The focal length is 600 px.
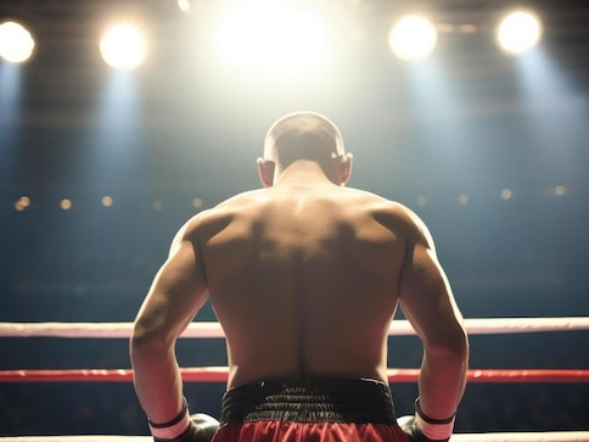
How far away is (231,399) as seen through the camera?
1.14 meters

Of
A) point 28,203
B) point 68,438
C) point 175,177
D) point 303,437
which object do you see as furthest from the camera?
point 28,203

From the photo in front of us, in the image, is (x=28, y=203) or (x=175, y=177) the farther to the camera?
(x=28, y=203)

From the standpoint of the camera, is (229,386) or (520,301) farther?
(520,301)

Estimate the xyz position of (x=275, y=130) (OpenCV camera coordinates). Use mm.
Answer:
(-48, -228, 1522)

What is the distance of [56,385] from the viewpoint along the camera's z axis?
554 cm

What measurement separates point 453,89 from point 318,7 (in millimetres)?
1655

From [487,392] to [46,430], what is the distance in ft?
12.9

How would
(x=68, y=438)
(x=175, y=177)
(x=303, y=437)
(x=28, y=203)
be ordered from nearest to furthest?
1. (x=303, y=437)
2. (x=68, y=438)
3. (x=175, y=177)
4. (x=28, y=203)

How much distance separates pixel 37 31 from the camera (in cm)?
363

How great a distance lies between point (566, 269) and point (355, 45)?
3.76 meters

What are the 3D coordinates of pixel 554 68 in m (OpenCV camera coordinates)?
(1.87, -1.10, 4.35)

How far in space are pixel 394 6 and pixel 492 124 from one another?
184cm

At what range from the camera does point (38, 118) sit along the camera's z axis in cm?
474

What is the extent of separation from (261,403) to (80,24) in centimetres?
321

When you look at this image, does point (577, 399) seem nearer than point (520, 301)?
Yes

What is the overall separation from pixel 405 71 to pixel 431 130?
0.79m

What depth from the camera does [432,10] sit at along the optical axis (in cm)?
353

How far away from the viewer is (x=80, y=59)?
13.3ft

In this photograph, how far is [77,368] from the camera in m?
5.91

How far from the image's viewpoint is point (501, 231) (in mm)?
6368

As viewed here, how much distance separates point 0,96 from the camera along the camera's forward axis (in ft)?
14.8

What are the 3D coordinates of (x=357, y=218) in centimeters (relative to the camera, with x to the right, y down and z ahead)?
(13, 0, 123)
